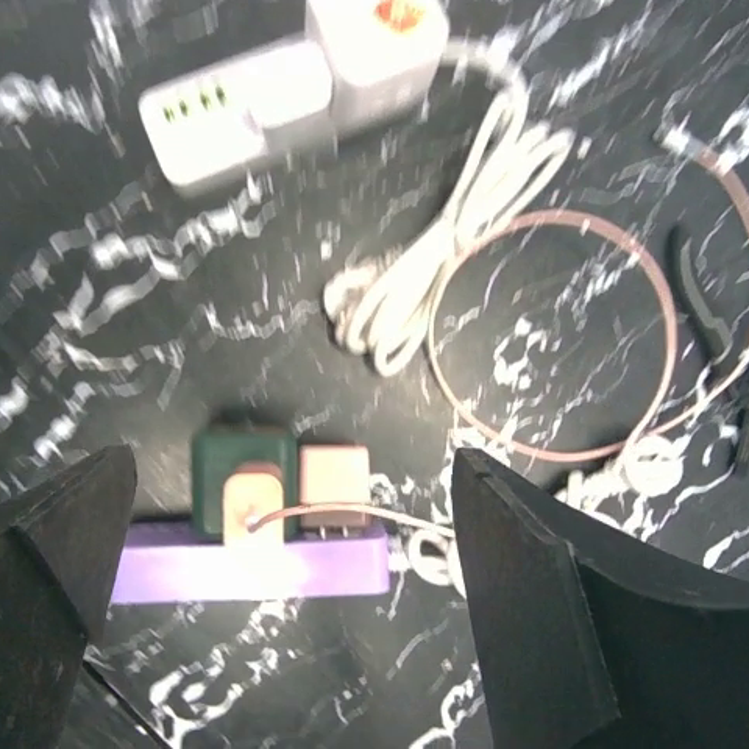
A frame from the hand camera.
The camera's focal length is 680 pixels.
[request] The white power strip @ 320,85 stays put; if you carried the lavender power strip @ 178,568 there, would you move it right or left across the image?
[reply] Right.
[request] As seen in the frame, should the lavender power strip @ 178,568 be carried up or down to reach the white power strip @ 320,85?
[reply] Up.
